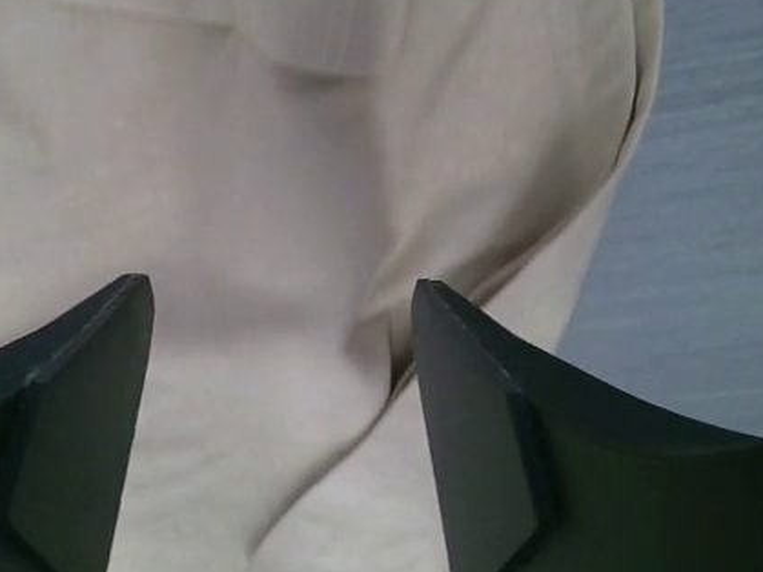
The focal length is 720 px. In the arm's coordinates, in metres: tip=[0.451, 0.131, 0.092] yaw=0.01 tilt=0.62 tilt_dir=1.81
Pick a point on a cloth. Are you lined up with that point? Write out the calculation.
Cloth: at (261, 44)
Where the gripper would land if lowered straight down: (317, 205)
Gap right in the picture ≈ -0.017 m
Gap up in the picture ≈ 0.048 m
Picture right, in the arm's axes = (cos(yaw), sin(yaw)) = (cos(0.01), sin(0.01)) = (1.000, 0.010)
Picture up, in the arm's axes = (-sin(yaw), cos(yaw)) = (-0.010, 1.000)
Move = gap right * picture right + gap up * picture up = -0.017 * (1.000, 0.010) + 0.048 * (-0.010, 1.000) = (-0.017, 0.048) m
New position = tip + move = (0.451, 0.131) + (-0.017, 0.048) = (0.434, 0.179) m
Distance to move = sqrt((-0.017)^2 + 0.048^2) = 0.051 m
Lined up (within 0.02 m)? 0.051 >= 0.02, so no
